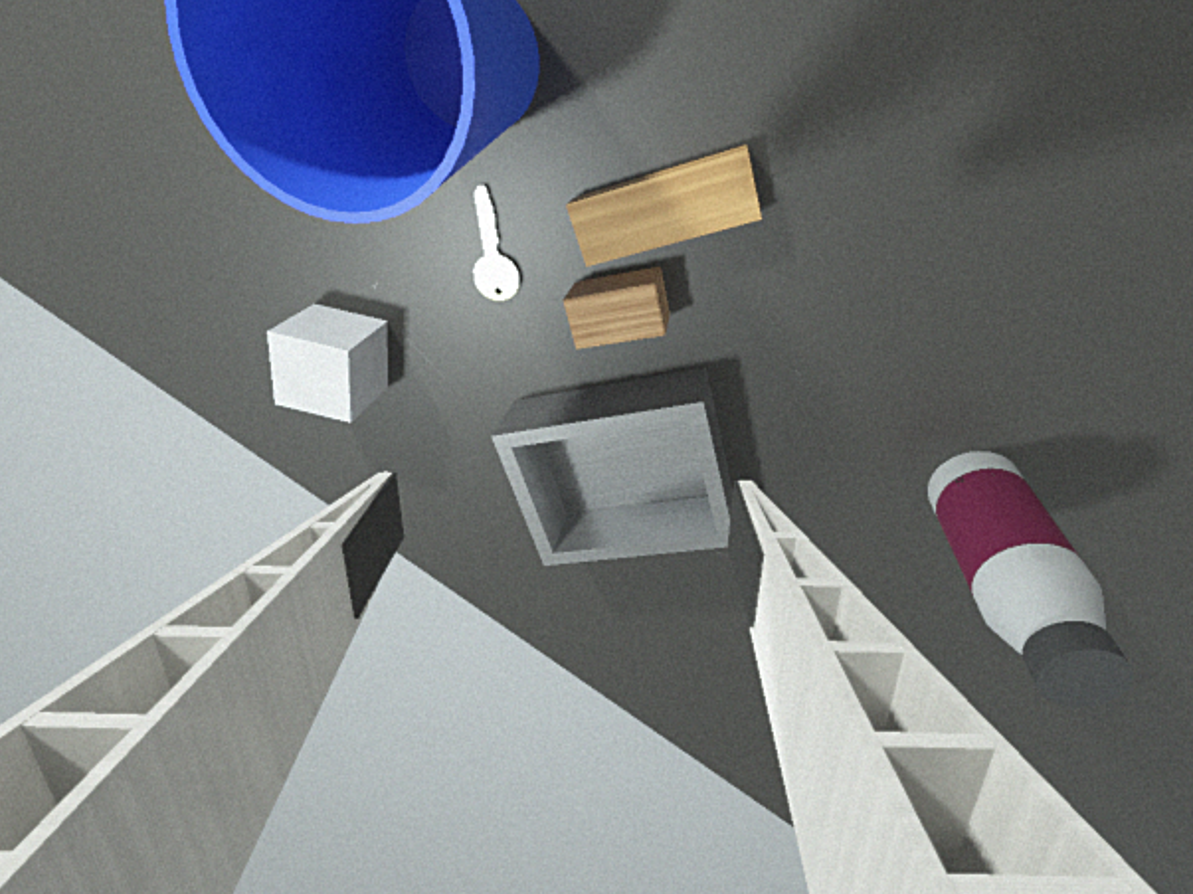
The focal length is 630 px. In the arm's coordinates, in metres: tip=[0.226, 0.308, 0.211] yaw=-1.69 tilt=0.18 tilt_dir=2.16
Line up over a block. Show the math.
Block: at (618, 309)
Going straight down, the gripper lands at: (654, 263)
Offset right in the picture ≈ -0.012 m
Offset up in the picture ≈ -0.014 m
Picture right, in the arm's axes = (cos(yaw), sin(yaw)) = (cos(-1.69), sin(-1.69)) = (-0.119, -0.993)
Picture up, in the arm's axes = (-sin(yaw), cos(yaw)) = (0.993, -0.119)
Move = offset right × picture right + offset up × picture up = -0.012 × (-0.119, -0.993) + (-0.014) × (0.993, -0.119) = (-0.012, 0.014) m
New position = tip + move = (0.226, 0.308) + (-0.012, 0.014) = (0.214, 0.322) m
Length of the move = √((-0.012)² + 0.014²) = 0.018 m
Lined up before the move (within 0.02 m)? 0.018 < 0.02, so yes
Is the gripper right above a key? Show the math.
Key: at (493, 260)
Going straight down, the gripper lands at: (654, 263)
Offset right in the picture ≈ -0.076 m
Offset up in the picture ≈ -0.003 m
Picture right, in the arm's axes = (cos(yaw), sin(yaw)) = (cos(-1.69), sin(-1.69)) = (-0.119, -0.993)
Picture up, in the arm's axes = (-sin(yaw), cos(yaw)) = (0.993, -0.119)
Move = offset right × picture right + offset up × picture up = -0.076 × (-0.119, -0.993) + (-0.003) × (0.993, -0.119) = (0.006, 0.076) m
New position = tip + move = (0.226, 0.308) + (0.006, 0.076) = (0.232, 0.384) m
Length of the move = √(0.006² + 0.076²) = 0.076 m
Lined up (within 0.02 m)? 0.076 ≥ 0.02, so no
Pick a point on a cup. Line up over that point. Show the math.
Cup: at (341, 44)
Going straight down, the gripper lands at: (654, 263)
Offset right in the picture ≈ -0.112 m
Offset up in the picture ≈ 0.084 m
Picture right, in the arm's axes = (cos(yaw), sin(yaw)) = (cos(-1.69), sin(-1.69)) = (-0.119, -0.993)
Picture up, in the arm's axes = (-sin(yaw), cos(yaw)) = (0.993, -0.119)
Move = offset right × picture right + offset up × picture up = -0.112 × (-0.119, -0.993) + 0.084 × (0.993, -0.119) = (0.097, 0.101) m
New position = tip + move = (0.226, 0.308) + (0.097, 0.101) = (0.323, 0.409) m
Length of the move = √(0.097² + 0.101²) = 0.140 m
Lined up before the move (within 0.02 m)? 0.140 ≥ 0.02, so no
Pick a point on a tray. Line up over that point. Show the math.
Tray: at (620, 471)
Going straight down, the gripper lands at: (654, 263)
Offset right in the picture ≈ -0.012 m
Offset up in the picture ≈ -0.116 m
Picture right, in the arm's axes = (cos(yaw), sin(yaw)) = (cos(-1.69), sin(-1.69)) = (-0.119, -0.993)
Picture up, in the arm's axes = (-sin(yaw), cos(yaw)) = (0.993, -0.119)
Move = offset right × picture right + offset up × picture up = -0.012 × (-0.119, -0.993) + (-0.116) × (0.993, -0.119) = (-0.114, 0.026) m
New position = tip + move = (0.226, 0.308) + (-0.114, 0.026) = (0.112, 0.334) m
Length of the move = √((-0.114)² + 0.026²) = 0.117 m
Lined up before the move (within 0.02 m)? 0.117 ≥ 0.02, so no
